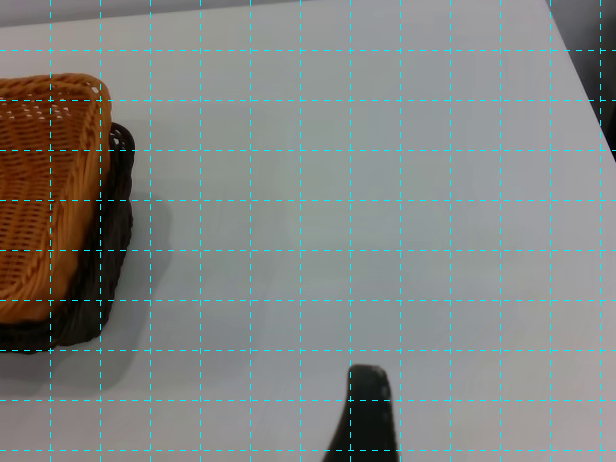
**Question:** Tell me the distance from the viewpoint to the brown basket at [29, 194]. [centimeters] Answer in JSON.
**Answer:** {"answer_cm": 53.8}

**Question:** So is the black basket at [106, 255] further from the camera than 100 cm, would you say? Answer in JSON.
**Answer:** {"answer": false}

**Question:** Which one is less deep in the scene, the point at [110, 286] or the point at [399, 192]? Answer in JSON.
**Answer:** {"answer": "point at [110, 286]"}

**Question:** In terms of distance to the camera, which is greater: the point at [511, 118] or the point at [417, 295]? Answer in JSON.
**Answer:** {"answer": "point at [511, 118]"}

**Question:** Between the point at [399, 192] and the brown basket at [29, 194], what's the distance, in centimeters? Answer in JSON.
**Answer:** {"answer_cm": 33.1}

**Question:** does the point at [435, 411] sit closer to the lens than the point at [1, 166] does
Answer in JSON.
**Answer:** {"answer": true}

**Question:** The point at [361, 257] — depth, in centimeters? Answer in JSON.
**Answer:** {"answer_cm": 54.7}

